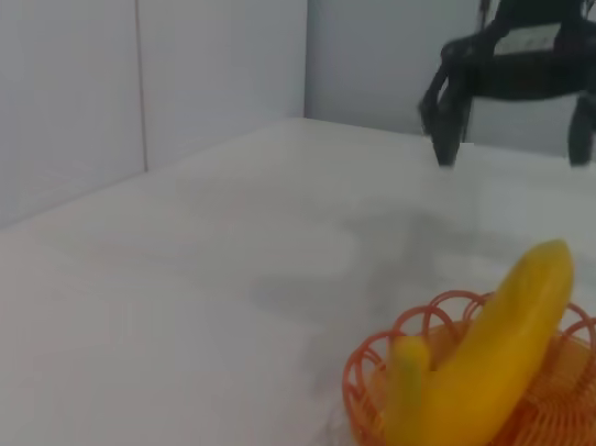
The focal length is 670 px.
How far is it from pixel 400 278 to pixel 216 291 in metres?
0.138

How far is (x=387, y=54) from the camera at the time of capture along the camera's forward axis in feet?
3.098

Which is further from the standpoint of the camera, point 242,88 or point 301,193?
point 242,88

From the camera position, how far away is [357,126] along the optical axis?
94.7 centimetres

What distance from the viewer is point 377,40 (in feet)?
3.099

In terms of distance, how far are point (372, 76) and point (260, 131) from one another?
192 millimetres

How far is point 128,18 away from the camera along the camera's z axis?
25.17 inches

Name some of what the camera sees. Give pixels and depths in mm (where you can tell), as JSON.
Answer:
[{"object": "banana", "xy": [492, 360]}, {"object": "basket", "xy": [580, 433], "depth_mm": 318}]

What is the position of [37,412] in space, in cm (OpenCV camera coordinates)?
(-13.2, 9.6, 34.6)

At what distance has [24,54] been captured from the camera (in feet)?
1.781

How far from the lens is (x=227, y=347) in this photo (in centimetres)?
40.5

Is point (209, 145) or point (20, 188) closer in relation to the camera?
point (20, 188)

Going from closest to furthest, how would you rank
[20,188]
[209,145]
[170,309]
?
[170,309], [20,188], [209,145]

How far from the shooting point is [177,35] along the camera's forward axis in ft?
2.337

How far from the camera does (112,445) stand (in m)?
0.325

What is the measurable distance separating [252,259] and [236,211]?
106 mm

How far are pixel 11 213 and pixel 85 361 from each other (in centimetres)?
23.0

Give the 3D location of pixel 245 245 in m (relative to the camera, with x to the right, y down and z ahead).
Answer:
(-0.043, 0.018, 0.548)
